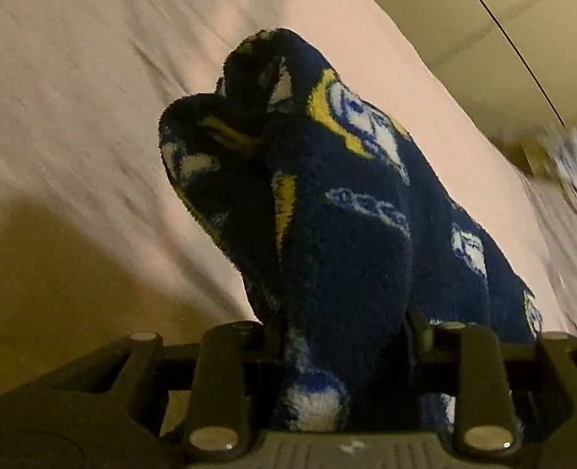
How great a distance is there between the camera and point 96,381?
7.9cm

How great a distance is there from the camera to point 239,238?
0.124 metres

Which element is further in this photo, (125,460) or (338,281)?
(338,281)

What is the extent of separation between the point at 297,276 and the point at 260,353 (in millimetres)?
21

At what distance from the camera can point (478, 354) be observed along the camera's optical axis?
79mm

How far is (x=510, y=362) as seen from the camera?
0.081 meters

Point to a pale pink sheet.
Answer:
(46, 74)

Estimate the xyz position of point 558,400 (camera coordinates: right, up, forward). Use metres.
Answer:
(0.052, -0.036, 0.061)

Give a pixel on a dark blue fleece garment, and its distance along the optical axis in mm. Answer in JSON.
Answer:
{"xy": [335, 192], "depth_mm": 101}

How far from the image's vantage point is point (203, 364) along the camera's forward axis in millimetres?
83

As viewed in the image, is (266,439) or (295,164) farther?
(295,164)

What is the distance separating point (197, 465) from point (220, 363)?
30 mm

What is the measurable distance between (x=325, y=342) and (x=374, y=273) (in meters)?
0.022

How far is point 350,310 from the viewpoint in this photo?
0.312ft

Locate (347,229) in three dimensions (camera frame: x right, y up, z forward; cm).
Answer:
(1.5, 0.1, 9.8)

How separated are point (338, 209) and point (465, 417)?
0.192ft

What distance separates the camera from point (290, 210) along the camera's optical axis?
0.100 metres

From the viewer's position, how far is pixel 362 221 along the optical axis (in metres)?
0.100
